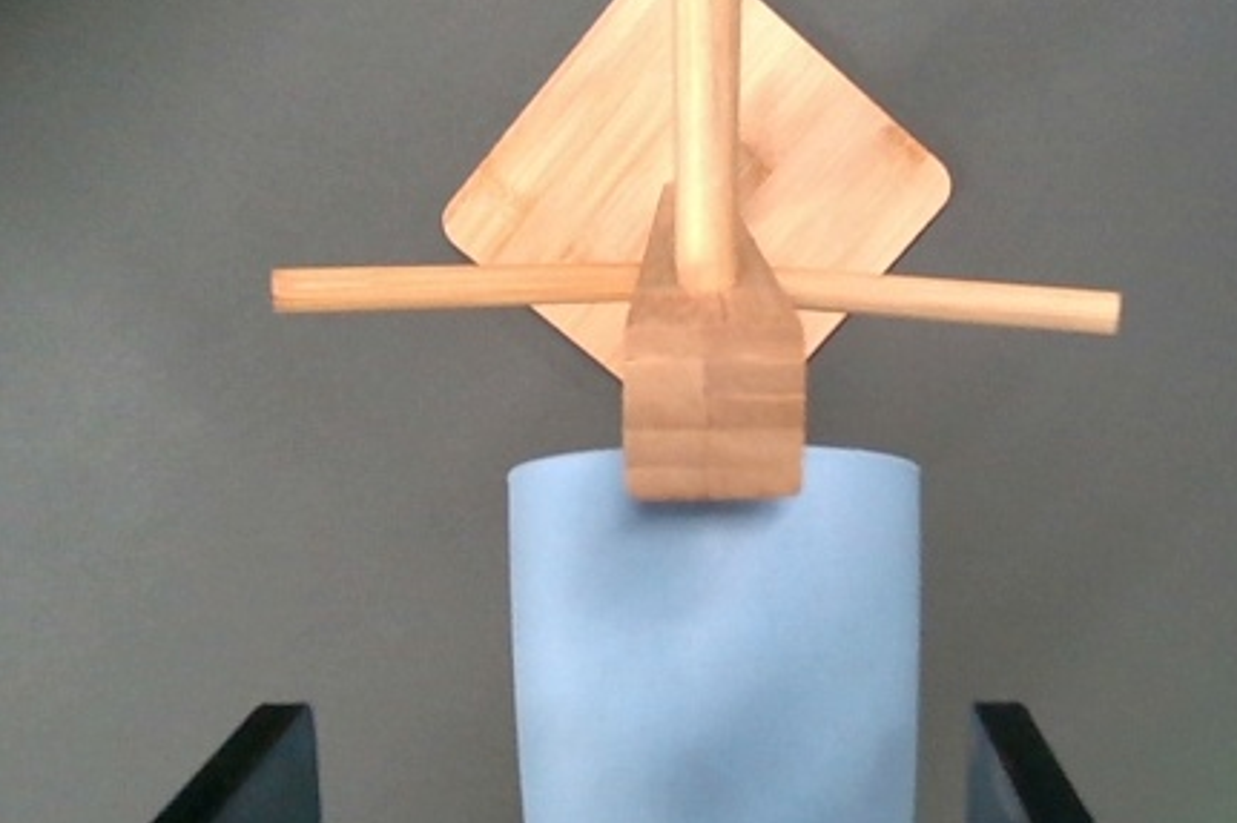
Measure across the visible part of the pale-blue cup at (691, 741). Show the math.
True span ≈ 6.7 cm
Edge pixels: (520, 741), (914, 741)
Span in the image = 914 - 520 = 394 px
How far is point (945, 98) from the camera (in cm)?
47.7
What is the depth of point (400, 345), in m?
0.494
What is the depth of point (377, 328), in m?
0.493
